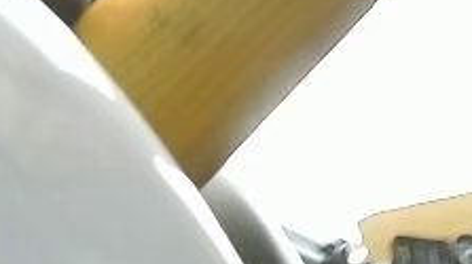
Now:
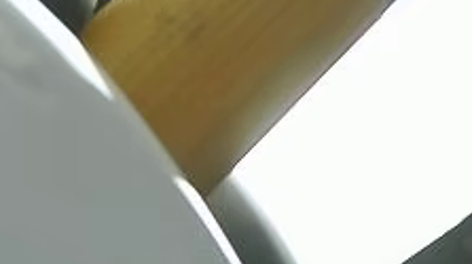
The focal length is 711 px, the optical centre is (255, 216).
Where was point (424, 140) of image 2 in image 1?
out of view
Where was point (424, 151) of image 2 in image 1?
out of view
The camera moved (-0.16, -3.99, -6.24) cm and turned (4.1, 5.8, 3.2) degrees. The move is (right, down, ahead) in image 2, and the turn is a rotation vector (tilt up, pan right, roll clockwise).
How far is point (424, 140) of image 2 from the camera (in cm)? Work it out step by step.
In image 1: out of view, so can't triangulate
Depth ≈ 58.5 cm
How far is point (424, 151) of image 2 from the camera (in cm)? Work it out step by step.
In image 1: out of view, so can't triangulate
Depth ≈ 59.8 cm
